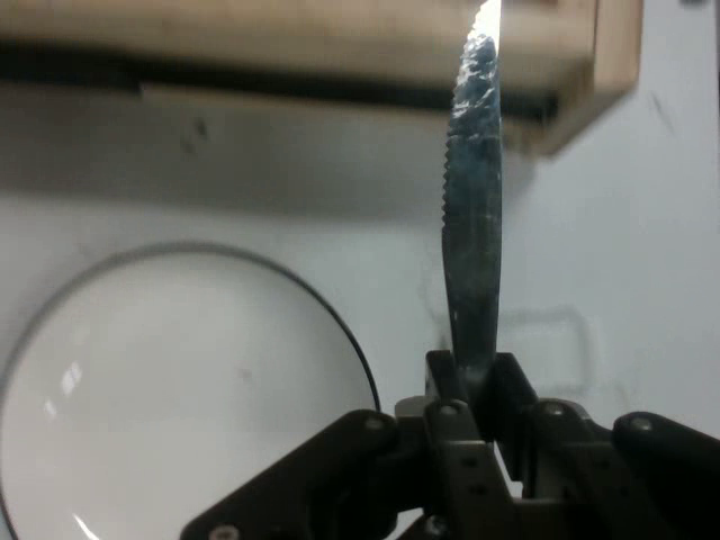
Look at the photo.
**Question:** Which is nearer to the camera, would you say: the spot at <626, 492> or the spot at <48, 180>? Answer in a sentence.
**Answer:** The spot at <626, 492> and the spot at <48, 180> differ in depth, and the closer of them is the spot at <626, 492>.

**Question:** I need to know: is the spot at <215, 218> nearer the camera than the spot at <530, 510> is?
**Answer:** No

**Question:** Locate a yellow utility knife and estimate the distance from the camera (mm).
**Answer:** I don't see any yellow utility knife in this image.

